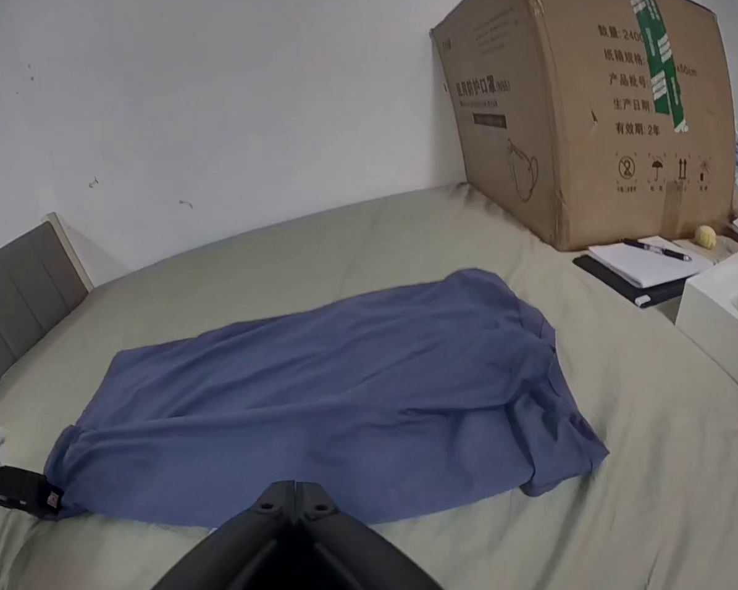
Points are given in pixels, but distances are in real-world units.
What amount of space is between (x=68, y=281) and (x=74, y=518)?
120.8cm

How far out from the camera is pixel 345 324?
0.478 m

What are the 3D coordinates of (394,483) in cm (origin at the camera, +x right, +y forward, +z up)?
(2.7, 26.3, -15.3)

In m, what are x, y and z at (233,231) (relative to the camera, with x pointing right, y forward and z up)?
(-0.462, 1.154, 0.231)

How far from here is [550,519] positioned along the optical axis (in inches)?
8.20

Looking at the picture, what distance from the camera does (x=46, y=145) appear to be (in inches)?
34.86

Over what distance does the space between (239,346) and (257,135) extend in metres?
0.809

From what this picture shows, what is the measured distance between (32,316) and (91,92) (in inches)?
33.10

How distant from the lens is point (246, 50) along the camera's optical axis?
2.894 feet

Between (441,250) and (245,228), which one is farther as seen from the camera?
(245,228)

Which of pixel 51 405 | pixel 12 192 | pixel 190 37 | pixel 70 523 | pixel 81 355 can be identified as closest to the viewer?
pixel 70 523

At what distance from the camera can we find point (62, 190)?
98.1cm

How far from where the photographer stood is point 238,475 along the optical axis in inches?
11.22

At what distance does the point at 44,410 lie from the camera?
0.432m

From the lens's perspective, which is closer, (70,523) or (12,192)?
(70,523)

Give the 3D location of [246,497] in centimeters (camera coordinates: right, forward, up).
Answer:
(-10.2, 26.2, -17.9)

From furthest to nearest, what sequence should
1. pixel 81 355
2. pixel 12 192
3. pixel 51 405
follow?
pixel 12 192, pixel 81 355, pixel 51 405

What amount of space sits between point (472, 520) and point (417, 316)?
10.63 inches

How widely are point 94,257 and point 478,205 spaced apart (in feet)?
4.619

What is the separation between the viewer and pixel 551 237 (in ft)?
1.985

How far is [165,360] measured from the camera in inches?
19.27

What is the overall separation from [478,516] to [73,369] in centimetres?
78.4

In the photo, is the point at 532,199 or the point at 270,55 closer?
the point at 532,199
